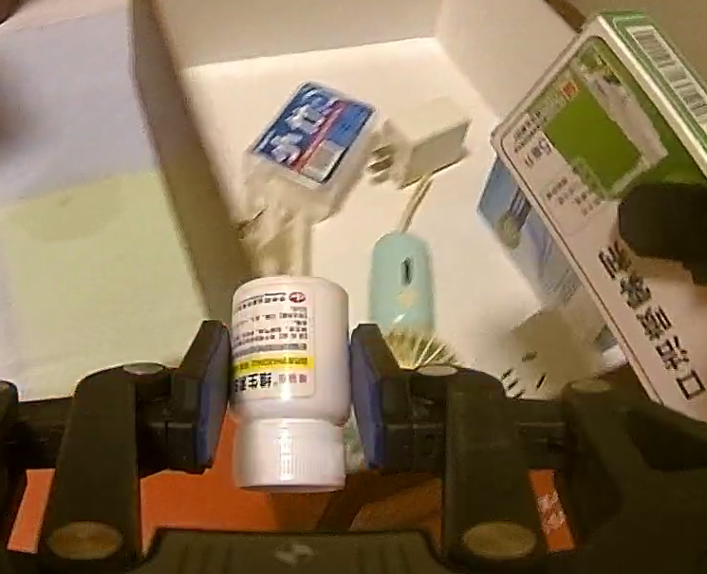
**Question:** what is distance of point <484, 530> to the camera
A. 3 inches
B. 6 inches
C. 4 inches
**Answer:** A. 3 inches

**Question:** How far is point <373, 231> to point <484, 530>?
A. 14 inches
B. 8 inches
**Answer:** A. 14 inches

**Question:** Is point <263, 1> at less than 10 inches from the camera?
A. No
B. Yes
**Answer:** A. No

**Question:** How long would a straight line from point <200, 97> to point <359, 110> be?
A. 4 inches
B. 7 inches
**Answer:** A. 4 inches

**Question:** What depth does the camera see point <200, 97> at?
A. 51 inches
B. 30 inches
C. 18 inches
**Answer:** C. 18 inches

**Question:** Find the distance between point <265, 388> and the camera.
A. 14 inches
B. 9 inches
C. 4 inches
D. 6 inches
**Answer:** D. 6 inches

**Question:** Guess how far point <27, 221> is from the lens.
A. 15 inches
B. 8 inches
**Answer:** A. 15 inches

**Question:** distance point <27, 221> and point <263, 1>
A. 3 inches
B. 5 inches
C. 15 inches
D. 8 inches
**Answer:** D. 8 inches

